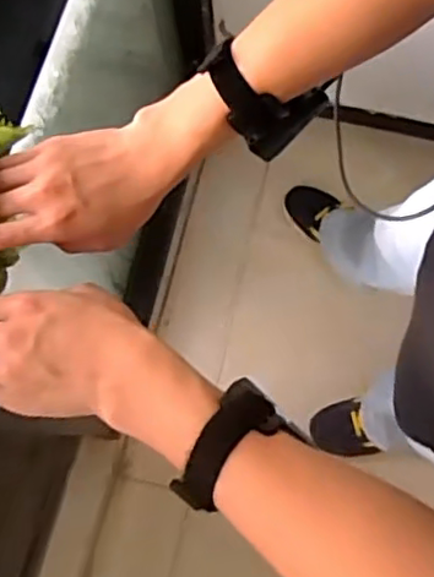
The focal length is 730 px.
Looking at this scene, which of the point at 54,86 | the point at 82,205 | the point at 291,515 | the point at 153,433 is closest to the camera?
the point at 291,515

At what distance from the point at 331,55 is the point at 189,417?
9.20 inches

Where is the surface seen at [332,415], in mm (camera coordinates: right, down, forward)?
(212, 221, 1386)

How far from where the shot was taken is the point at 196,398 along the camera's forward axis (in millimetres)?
457

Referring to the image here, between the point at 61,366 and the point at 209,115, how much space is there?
183 mm

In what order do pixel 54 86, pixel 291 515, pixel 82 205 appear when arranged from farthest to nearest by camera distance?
pixel 54 86
pixel 82 205
pixel 291 515

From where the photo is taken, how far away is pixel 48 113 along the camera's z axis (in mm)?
764

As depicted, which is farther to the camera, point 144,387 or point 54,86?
point 54,86

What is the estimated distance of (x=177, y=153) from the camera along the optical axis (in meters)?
0.495

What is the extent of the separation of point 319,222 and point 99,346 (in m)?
1.034

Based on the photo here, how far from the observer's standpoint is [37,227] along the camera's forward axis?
1.683 ft

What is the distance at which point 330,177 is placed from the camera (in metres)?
1.504

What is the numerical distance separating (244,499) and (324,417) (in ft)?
3.273

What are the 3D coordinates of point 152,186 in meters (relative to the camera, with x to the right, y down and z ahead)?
(-0.045, -0.072, 0.509)

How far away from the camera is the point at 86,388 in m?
0.468

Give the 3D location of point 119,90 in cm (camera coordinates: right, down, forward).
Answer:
(-19.8, -40.0, 143.5)

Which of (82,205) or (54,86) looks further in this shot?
(54,86)

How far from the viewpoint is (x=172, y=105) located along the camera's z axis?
49.0cm

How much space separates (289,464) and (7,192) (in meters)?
0.265

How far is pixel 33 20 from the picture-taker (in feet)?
2.229

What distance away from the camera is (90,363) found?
18.42 inches
